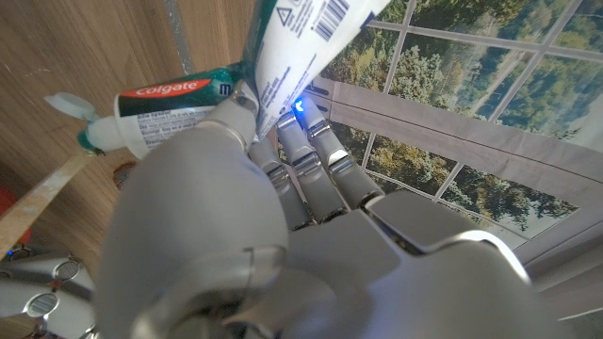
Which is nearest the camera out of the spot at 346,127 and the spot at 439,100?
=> the spot at 439,100
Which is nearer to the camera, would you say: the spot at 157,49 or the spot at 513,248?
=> the spot at 157,49
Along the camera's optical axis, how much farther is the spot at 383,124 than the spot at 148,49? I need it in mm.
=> 205 mm
